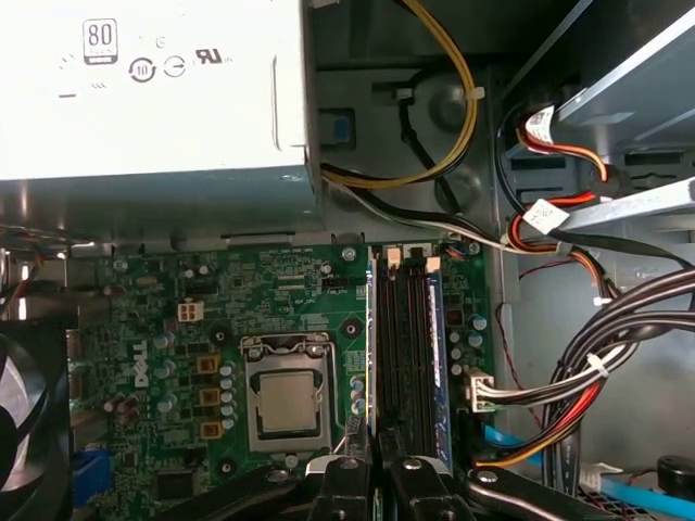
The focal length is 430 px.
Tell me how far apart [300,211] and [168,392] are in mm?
141

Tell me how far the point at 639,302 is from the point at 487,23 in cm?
15.4

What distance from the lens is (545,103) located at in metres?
0.193

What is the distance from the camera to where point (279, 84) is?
10.9 centimetres

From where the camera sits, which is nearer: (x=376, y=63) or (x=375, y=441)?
(x=375, y=441)

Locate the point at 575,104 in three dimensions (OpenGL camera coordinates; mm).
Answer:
(99, 70, -185)

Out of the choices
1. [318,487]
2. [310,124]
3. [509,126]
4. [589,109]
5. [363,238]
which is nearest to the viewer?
[318,487]

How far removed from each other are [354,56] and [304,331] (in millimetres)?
164

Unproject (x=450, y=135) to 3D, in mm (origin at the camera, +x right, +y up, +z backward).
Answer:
(65, 82, -266)

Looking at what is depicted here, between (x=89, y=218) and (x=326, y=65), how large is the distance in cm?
16.5

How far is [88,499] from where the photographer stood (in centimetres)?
24.2

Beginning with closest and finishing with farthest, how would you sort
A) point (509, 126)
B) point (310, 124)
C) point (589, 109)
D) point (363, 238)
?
point (310, 124) < point (589, 109) < point (509, 126) < point (363, 238)

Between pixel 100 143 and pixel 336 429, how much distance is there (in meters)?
0.192

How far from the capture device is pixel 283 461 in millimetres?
243

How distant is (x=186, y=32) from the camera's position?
10.9 cm

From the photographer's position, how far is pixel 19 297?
206 millimetres

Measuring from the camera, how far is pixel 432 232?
0.257 m

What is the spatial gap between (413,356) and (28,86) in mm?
205

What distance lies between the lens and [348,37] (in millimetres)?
230

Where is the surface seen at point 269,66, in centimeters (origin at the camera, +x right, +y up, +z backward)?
(-1.9, 5.1, -10.9)

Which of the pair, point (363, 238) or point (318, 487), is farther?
point (363, 238)

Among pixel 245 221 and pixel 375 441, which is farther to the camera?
pixel 245 221

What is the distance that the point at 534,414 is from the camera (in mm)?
258
